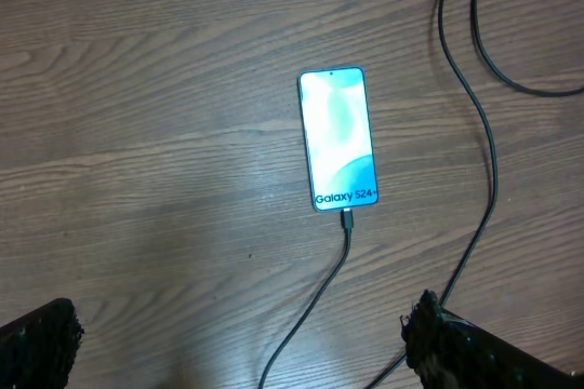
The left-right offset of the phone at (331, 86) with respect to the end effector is 92 mm right.
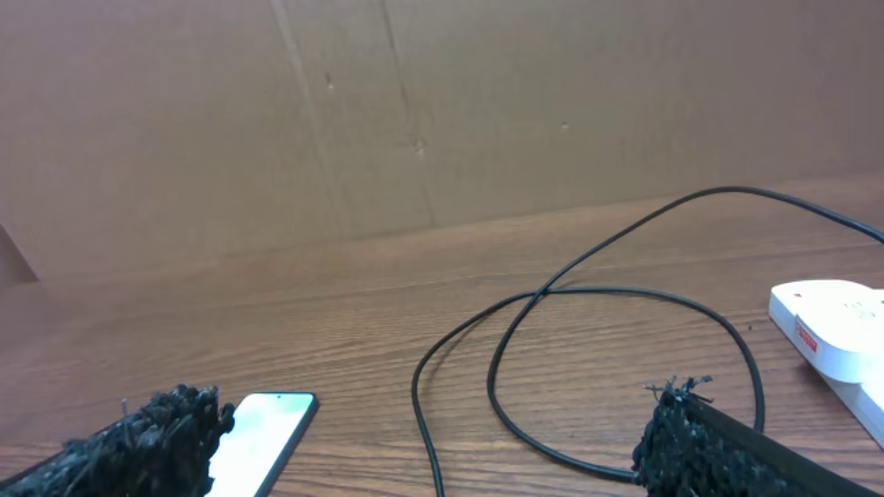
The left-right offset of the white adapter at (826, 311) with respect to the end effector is 235 mm right.
